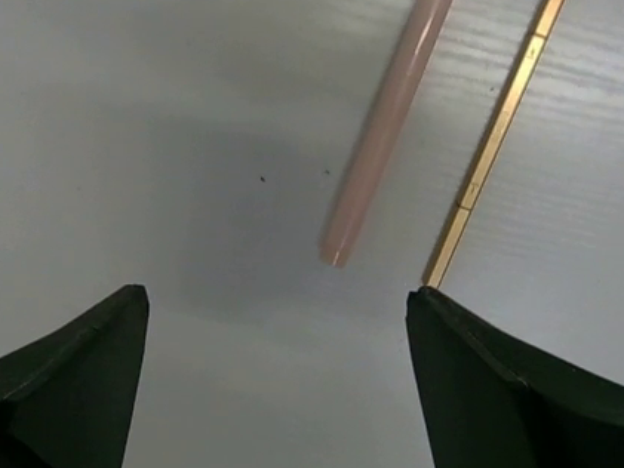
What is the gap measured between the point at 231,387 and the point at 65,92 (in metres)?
0.161

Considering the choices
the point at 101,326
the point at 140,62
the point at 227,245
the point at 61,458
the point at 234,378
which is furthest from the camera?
the point at 234,378

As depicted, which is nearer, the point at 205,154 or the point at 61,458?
the point at 61,458

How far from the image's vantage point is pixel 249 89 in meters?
0.247

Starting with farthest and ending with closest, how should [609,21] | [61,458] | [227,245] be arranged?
[227,245] > [609,21] > [61,458]

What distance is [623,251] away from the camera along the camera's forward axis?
0.818ft

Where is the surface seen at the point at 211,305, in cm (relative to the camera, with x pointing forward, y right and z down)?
(27.9, -4.8, 3.4)

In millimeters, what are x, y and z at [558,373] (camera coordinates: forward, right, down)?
(89, 37, 21)

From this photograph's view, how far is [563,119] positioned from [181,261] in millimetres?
178

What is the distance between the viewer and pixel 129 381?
131 mm

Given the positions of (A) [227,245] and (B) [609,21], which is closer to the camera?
(B) [609,21]

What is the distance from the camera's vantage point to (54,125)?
262 mm

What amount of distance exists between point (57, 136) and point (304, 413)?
178 millimetres

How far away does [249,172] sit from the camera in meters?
0.258

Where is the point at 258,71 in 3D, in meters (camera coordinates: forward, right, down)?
(0.244, -0.023, -0.069)

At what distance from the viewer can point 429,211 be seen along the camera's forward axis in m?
0.254

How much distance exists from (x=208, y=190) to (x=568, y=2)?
0.545ft

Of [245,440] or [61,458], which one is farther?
[245,440]

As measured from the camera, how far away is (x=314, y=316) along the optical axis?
275 mm

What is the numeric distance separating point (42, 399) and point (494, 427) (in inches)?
2.67

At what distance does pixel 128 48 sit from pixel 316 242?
0.391 ft

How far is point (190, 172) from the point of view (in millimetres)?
261

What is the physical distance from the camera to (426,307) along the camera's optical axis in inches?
5.20
